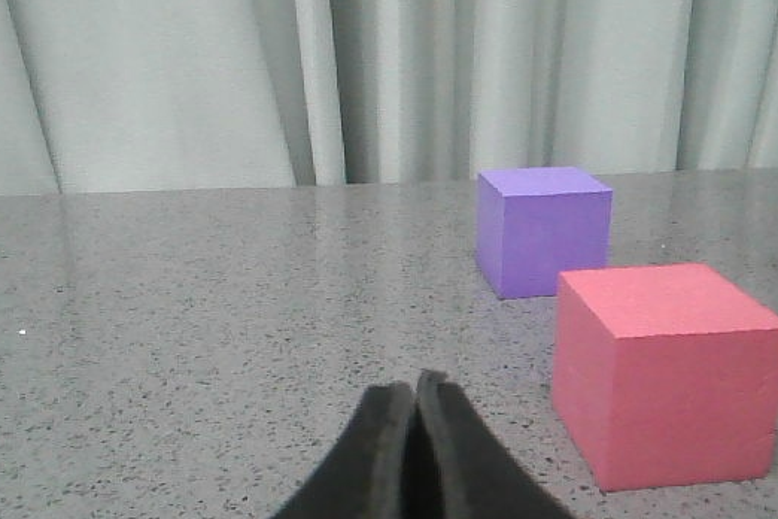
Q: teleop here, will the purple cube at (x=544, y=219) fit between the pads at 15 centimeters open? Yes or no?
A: yes
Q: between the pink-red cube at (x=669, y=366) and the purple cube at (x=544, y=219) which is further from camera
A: the purple cube
